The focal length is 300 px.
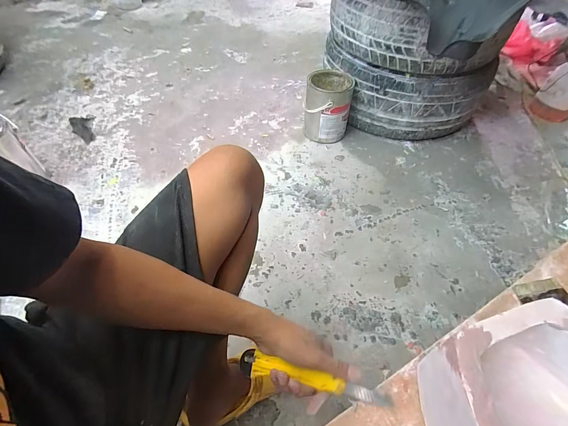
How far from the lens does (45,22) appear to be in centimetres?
178.4

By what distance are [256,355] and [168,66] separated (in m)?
1.51

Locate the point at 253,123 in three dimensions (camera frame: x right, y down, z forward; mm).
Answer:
(-125, -363, 1233)

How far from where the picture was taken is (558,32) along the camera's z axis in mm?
1669

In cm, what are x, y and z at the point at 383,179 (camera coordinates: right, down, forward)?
(34.4, -11.6, 105.2)

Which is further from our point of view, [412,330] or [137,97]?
[137,97]

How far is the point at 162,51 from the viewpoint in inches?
62.74

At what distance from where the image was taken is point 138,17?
1.89 meters

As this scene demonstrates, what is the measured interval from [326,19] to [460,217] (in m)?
1.76

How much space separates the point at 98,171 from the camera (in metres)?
1.03

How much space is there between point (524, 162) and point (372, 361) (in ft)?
3.19

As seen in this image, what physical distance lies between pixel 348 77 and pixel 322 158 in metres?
0.31

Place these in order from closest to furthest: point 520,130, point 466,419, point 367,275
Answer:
point 466,419, point 367,275, point 520,130

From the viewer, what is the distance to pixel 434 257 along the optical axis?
85.1 centimetres

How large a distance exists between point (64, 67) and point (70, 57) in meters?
0.12

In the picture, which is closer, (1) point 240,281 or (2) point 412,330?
(1) point 240,281

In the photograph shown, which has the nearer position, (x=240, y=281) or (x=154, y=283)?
(x=154, y=283)

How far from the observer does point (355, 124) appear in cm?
119.4

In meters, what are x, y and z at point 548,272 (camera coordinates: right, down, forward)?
(0.460, 0.103, 0.526)

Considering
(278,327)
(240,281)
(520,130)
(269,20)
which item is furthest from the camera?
(269,20)

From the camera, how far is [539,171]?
108.5 centimetres

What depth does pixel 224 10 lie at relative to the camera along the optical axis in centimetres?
200.0

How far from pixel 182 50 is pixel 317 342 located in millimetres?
1699
